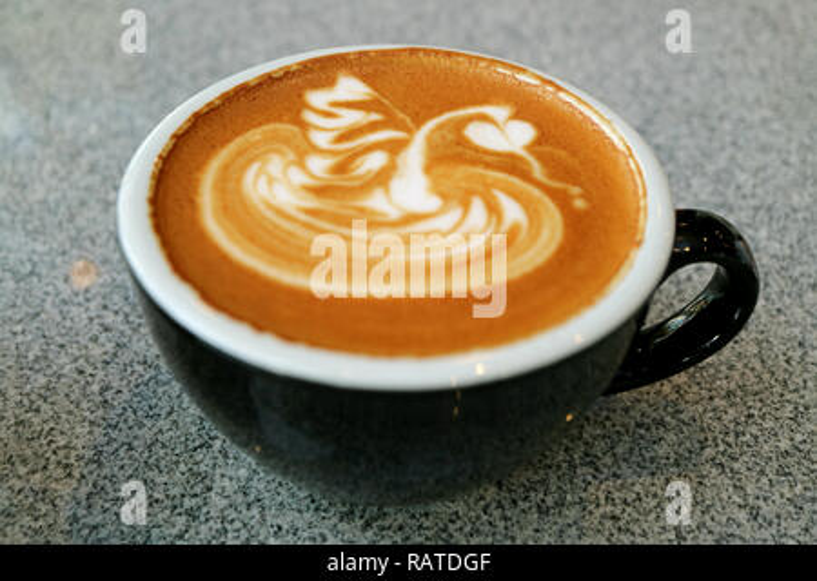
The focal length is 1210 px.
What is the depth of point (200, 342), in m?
0.216
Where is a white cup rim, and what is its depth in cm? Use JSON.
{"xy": [389, 367], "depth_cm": 20.9}
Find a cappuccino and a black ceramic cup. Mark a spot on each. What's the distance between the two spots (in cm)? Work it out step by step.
Cappuccino: at (416, 191), depth ≈ 25.2 cm
Black ceramic cup: at (434, 396), depth ≈ 20.9 cm
Offset across the image ≈ 3.9 cm
Depth offset = 25.2 - 20.9 = 4.3 cm
Straight-line distance = sqrt(offset across the image^2 + depth offset^2) = sqrt(3.9^2 + 4.3^2) = 5.8 cm
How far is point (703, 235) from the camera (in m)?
0.245
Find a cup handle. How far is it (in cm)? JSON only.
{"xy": [701, 309], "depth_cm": 26.1}
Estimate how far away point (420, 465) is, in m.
0.222
